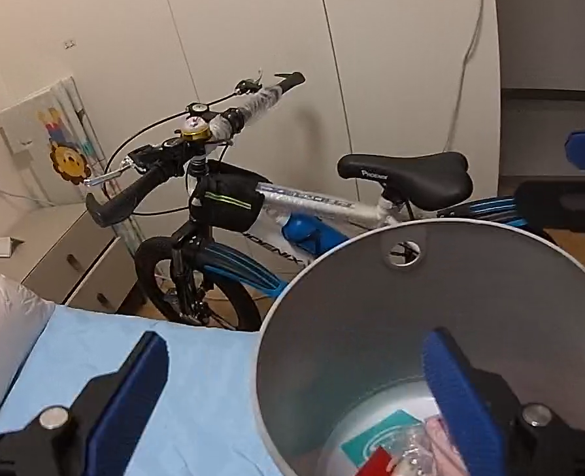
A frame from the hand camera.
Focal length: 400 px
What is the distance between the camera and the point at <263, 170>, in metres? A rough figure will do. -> 1.13
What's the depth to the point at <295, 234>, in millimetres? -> 838
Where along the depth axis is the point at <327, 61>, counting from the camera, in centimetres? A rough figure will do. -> 88
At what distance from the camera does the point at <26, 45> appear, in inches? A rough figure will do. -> 40
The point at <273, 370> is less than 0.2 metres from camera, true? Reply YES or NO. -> NO.
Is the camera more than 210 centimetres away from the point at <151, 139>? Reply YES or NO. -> NO.
